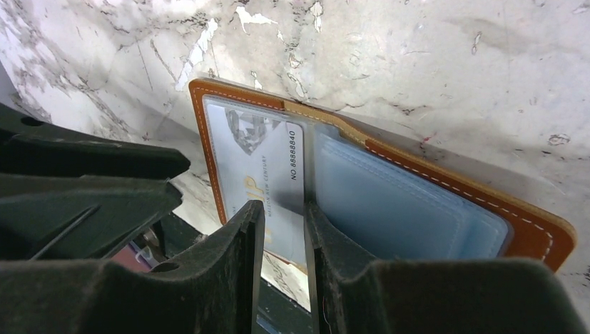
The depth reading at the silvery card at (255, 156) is 149 mm.
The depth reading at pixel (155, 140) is 228 mm.
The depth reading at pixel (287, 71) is 122 mm.
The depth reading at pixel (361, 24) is 96 mm.
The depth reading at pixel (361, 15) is 94 mm.
